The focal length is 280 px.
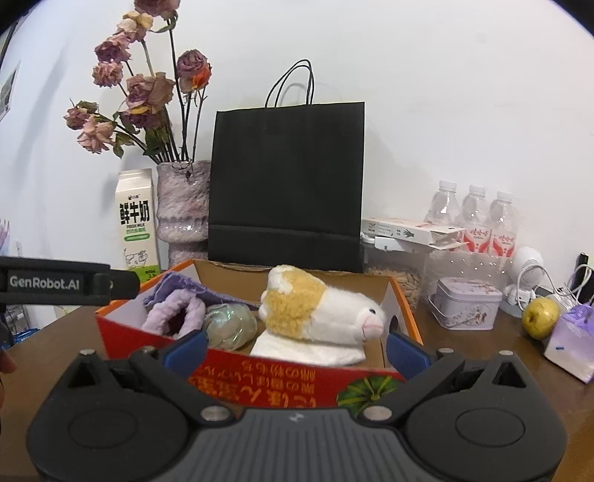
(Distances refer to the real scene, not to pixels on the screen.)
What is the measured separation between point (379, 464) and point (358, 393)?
17.3 cm

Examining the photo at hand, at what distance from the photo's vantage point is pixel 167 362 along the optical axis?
3.56 inches

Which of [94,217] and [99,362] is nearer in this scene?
[99,362]

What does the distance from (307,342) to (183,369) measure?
0.159 metres

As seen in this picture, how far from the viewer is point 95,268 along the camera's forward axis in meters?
0.097

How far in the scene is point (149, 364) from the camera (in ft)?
0.244

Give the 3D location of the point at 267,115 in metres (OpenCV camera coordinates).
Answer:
(-0.047, -0.239, 0.386)

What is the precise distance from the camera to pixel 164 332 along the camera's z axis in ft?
0.892

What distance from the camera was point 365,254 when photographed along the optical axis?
0.421 meters

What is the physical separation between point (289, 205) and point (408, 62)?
0.376m

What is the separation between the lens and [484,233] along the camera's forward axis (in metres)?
0.409

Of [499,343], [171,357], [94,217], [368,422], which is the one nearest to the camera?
[368,422]

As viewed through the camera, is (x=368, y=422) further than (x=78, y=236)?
No

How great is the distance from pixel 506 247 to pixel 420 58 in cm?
39.5

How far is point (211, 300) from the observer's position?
0.313 meters

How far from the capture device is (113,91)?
1.763ft

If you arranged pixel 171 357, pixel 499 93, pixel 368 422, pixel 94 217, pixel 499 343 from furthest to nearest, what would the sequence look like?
pixel 94 217 → pixel 499 93 → pixel 499 343 → pixel 171 357 → pixel 368 422

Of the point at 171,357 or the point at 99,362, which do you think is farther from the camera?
the point at 171,357

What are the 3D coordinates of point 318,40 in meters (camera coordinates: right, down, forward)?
(0.041, -0.456, 0.413)

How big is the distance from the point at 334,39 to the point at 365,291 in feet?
1.615

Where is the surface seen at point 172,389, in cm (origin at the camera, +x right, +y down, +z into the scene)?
(-3.3, 3.3, 6.3)

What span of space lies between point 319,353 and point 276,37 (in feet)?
1.945

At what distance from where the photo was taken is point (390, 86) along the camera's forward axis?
41.7 centimetres
